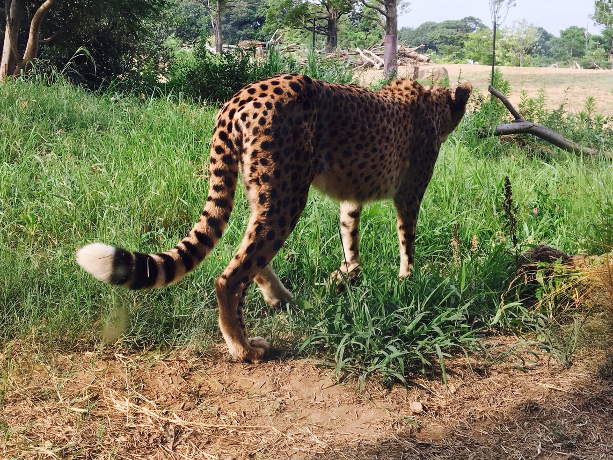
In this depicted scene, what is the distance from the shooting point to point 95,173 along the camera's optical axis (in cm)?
396

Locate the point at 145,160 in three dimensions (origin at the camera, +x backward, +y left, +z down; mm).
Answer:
(-4217, 1172, -508)

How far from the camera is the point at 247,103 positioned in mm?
2624

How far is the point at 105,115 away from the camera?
5321 mm

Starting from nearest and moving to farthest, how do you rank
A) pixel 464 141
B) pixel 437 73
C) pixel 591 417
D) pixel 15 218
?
pixel 591 417
pixel 15 218
pixel 464 141
pixel 437 73

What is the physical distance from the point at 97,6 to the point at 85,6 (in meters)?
0.19

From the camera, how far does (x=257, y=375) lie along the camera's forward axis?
2732mm

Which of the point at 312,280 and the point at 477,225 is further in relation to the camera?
the point at 477,225

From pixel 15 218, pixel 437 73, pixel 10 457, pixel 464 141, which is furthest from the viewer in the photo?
pixel 437 73

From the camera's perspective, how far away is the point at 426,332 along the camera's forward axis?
9.89 ft

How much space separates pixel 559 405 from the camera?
265 cm

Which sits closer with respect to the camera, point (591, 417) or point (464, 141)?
point (591, 417)

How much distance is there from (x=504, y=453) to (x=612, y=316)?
1174mm

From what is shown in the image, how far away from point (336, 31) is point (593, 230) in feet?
77.7

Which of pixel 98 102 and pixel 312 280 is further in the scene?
pixel 98 102

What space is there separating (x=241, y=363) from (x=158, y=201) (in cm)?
135

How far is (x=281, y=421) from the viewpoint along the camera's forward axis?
2.44 m

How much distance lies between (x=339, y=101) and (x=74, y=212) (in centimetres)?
171

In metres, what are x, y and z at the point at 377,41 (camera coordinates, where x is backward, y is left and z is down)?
(-26.72, -3.22, -8.55)

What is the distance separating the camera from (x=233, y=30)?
37057mm

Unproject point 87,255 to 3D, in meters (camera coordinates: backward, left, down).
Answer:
(-2.09, 0.79, 0.09)

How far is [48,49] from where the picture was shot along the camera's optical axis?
920 centimetres

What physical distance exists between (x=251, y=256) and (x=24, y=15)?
8065 millimetres
